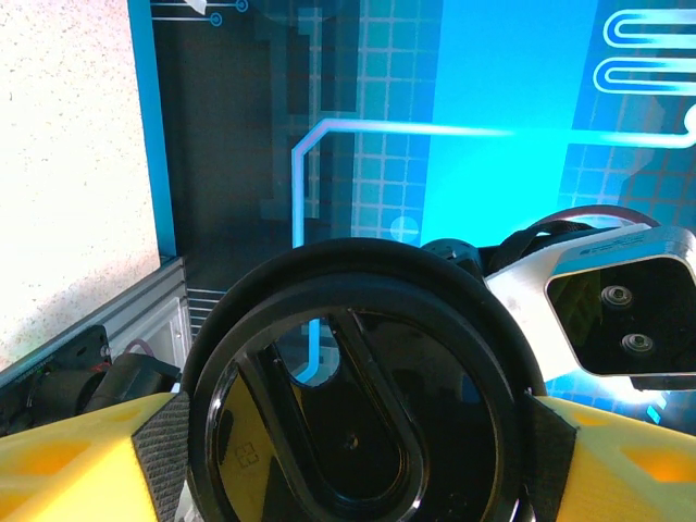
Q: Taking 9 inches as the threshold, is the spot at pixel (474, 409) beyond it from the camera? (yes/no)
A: No
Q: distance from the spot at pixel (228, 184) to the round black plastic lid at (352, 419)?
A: 24.9 inches
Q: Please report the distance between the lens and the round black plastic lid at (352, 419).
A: 3.8 inches
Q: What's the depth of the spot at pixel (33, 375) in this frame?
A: 16.9 inches
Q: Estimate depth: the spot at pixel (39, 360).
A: 17.4 inches
